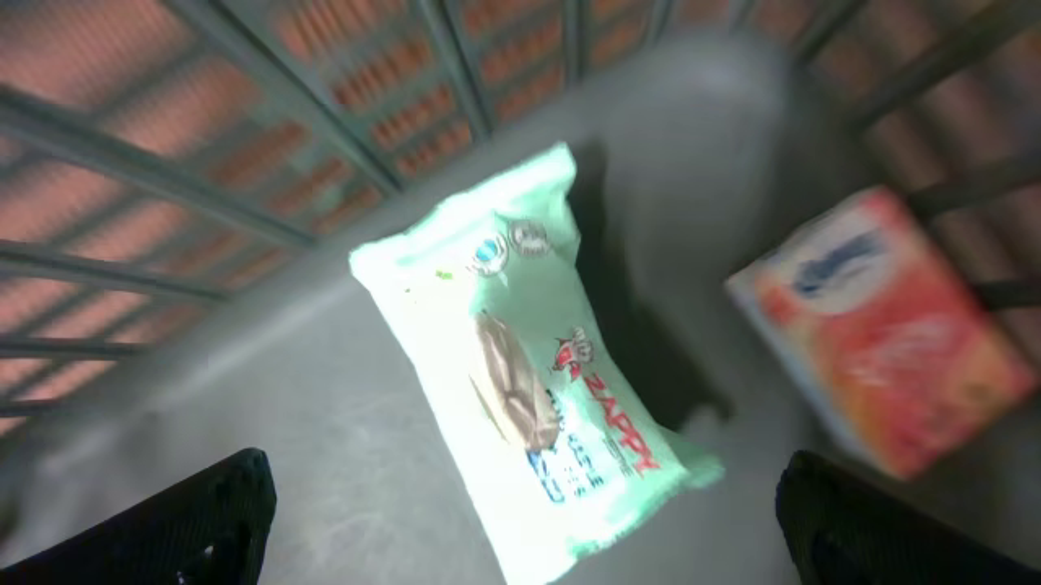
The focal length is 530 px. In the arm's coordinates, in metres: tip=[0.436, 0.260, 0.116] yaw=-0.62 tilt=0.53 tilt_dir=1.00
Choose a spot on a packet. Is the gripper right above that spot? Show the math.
Packet: at (573, 468)
Going straight down, the gripper lands at: (524, 425)
Error right in the image ≈ 0.014 m
Error up in the image ≈ -0.012 m
Image right, in the arm's axes = (cos(yaw), sin(yaw)) = (cos(-0.62), sin(-0.62)) = (0.814, -0.581)
Image up, in the arm's axes = (-sin(yaw), cos(yaw)) = (0.581, 0.814)
Move = error right × image right + error up × image up = 0.014 × (0.814, -0.581) + (-0.012) × (0.581, 0.814) = (0.004, -0.018) m
Goal = tip + move = (0.436, 0.260) + (0.004, -0.018) = (0.440, 0.242) m
Distance to move = √(0.004² + (-0.018)²) = 0.018 m
Lined up (within 0.02 m)? 0.018 < 0.02, so yes
